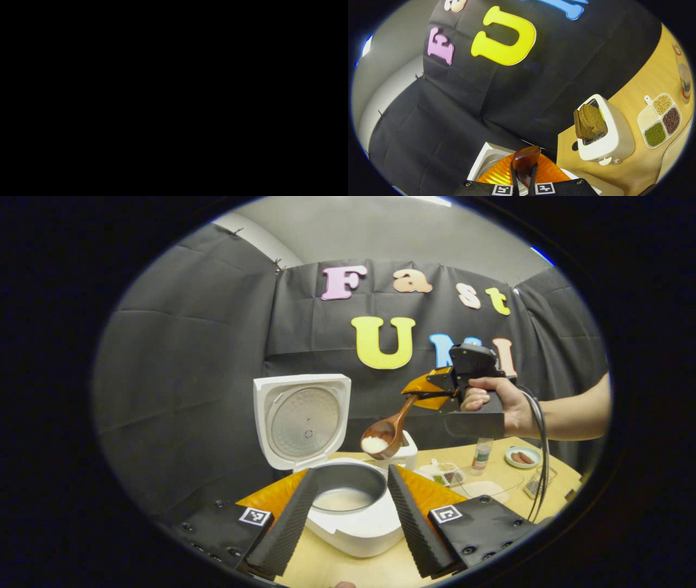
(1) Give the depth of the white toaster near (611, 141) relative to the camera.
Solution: Looks like 17.9cm.
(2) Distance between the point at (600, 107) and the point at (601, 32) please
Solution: Looks like 36.1cm.
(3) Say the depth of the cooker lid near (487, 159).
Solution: Around 24.6cm.
